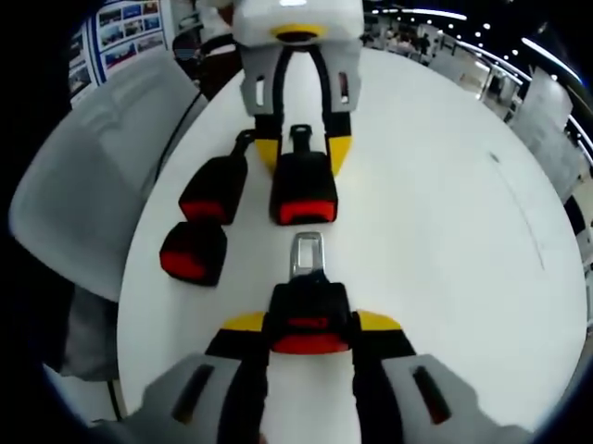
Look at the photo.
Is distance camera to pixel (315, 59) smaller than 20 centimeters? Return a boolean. True
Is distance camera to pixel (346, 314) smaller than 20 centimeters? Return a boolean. True
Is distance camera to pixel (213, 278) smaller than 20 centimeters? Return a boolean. True
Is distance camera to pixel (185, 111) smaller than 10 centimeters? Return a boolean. False
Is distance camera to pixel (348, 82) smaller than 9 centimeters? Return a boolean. False
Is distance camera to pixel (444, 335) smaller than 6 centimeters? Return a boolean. False
